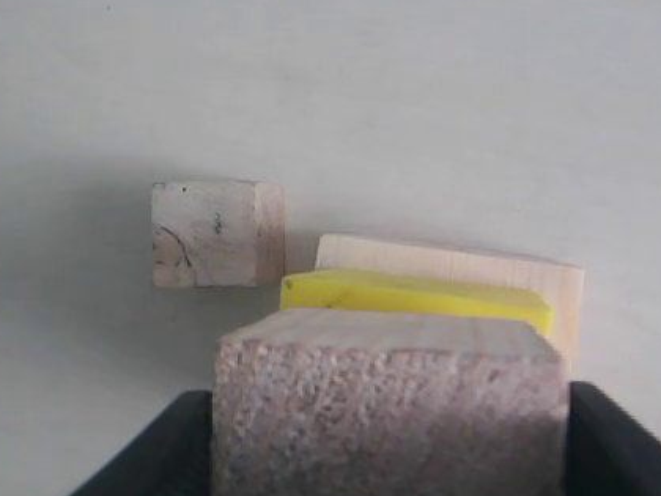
distance camera to the spot at pixel <658, 328>: 11 inches
the spot at pixel <513, 377>/the spot at pixel <627, 84> farther from lens: The spot at pixel <627, 84>
the spot at pixel <285, 268> depth estimate: 13 inches
